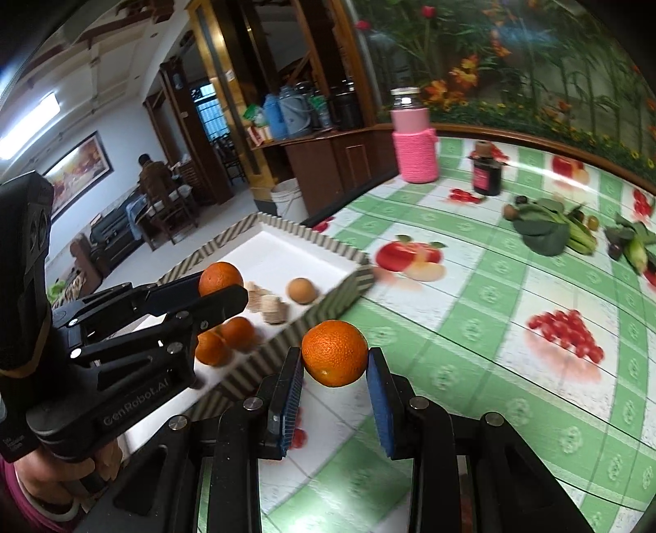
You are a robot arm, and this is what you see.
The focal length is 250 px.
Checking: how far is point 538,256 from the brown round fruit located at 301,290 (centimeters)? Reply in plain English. As the crow flies, point 538,256 to the brown round fruit located at 301,290 is 28.5 cm.
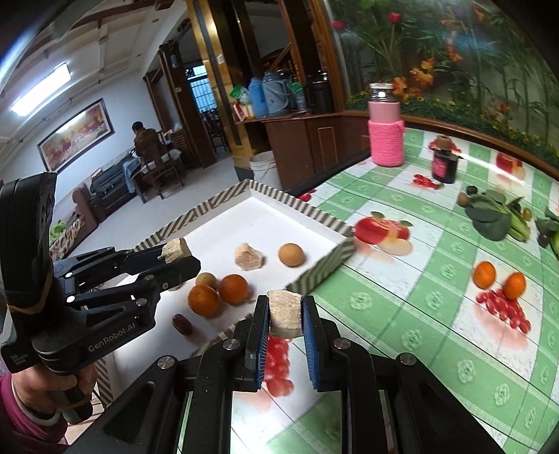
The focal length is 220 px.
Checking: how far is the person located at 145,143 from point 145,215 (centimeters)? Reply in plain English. As the crow flies, the person located at 145,143 to point 145,215 is 103.3 cm.
